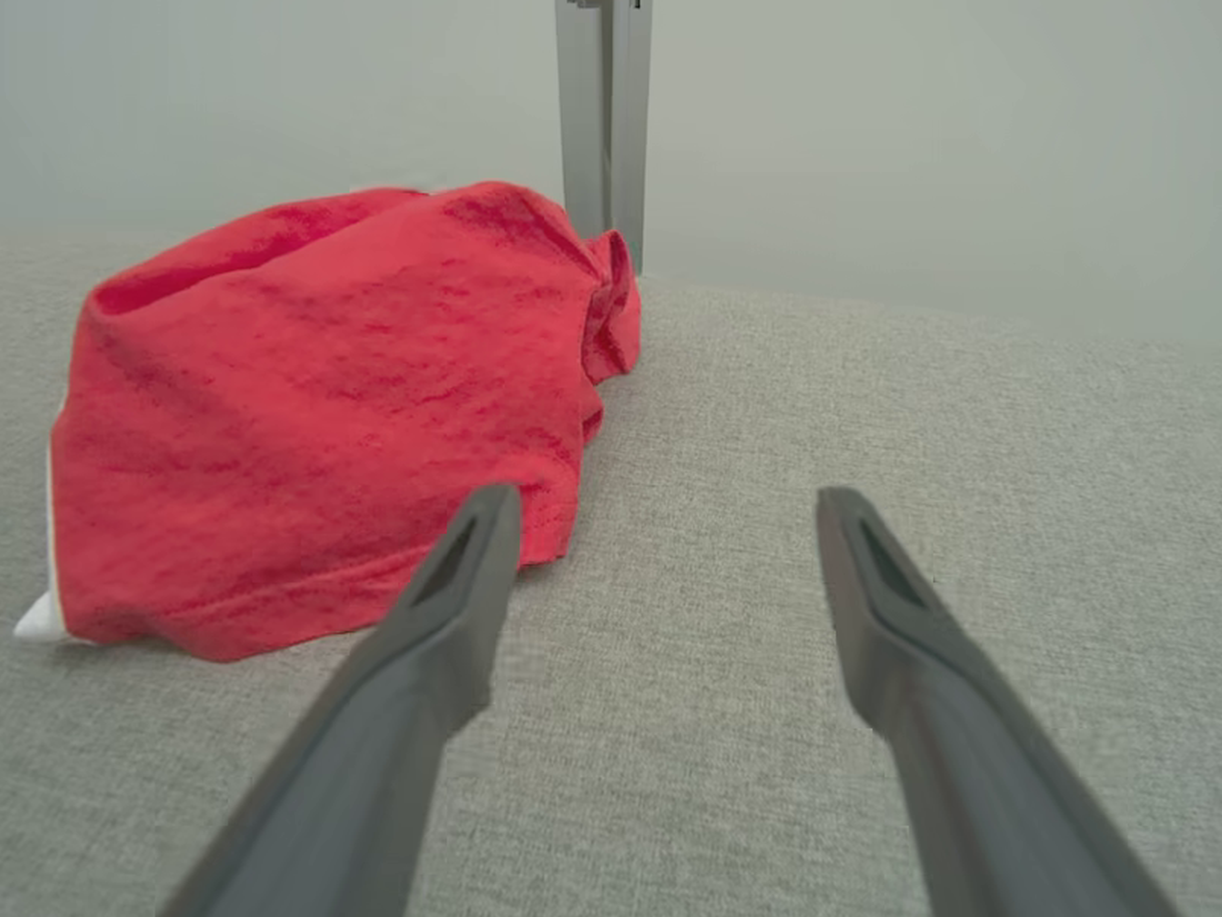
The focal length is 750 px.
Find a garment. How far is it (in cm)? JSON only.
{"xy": [324, 405], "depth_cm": 20.5}
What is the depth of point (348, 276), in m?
0.21
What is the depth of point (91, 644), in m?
0.20
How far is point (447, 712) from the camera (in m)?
0.08
